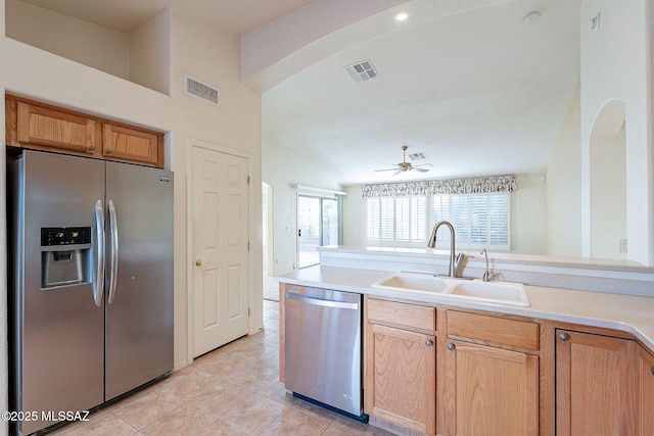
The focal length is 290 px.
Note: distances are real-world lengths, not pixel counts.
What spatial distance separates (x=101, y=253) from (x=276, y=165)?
453 cm

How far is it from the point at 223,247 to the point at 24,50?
1.86m

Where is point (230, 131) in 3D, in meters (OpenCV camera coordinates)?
(-0.97, -0.87, 2.93)

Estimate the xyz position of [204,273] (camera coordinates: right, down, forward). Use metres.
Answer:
(-1.12, 0.50, 2.67)

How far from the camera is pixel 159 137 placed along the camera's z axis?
2.44 metres

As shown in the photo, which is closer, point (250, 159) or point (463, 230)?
point (250, 159)

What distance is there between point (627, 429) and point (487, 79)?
376 centimetres

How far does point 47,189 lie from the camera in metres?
1.68

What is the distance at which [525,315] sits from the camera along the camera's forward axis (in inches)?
53.3

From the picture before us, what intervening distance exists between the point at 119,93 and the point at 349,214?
7.39 metres

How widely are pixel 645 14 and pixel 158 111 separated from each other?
3161mm

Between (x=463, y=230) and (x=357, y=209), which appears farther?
(x=357, y=209)

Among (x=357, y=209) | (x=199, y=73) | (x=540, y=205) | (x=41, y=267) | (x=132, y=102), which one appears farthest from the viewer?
(x=357, y=209)

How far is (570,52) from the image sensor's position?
130 inches

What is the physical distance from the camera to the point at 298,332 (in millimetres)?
1980

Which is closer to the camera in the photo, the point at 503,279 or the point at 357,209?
the point at 503,279

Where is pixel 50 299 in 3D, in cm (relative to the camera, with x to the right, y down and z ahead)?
(-161, 48, 170)

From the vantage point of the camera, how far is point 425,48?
10.6 ft

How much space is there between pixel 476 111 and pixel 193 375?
4.92m

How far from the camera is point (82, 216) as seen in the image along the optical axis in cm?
182

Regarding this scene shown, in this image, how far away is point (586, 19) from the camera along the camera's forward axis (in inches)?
104

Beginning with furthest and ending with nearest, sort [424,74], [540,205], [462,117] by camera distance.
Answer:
[540,205] → [462,117] → [424,74]

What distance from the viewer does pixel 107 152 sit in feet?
6.84
